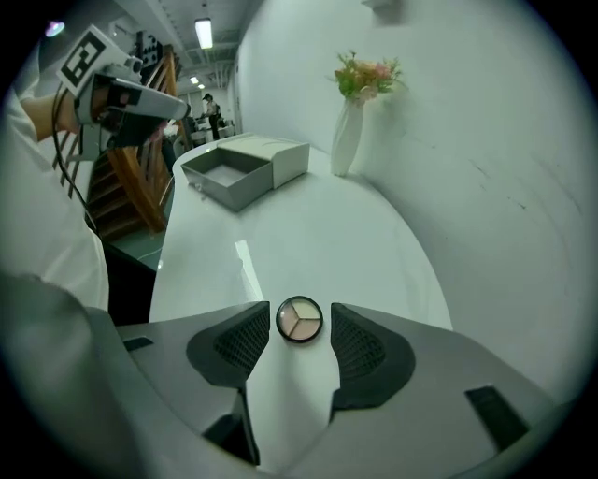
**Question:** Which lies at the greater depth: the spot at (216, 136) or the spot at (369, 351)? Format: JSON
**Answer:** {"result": "spot at (216, 136)"}

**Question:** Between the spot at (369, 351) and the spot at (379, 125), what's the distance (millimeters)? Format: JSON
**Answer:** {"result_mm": 466}

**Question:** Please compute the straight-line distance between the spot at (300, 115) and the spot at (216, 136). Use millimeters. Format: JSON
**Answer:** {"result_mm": 3991}

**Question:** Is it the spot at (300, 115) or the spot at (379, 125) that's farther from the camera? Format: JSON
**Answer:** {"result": "spot at (300, 115)"}

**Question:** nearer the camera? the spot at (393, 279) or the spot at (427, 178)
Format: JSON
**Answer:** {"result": "spot at (393, 279)"}

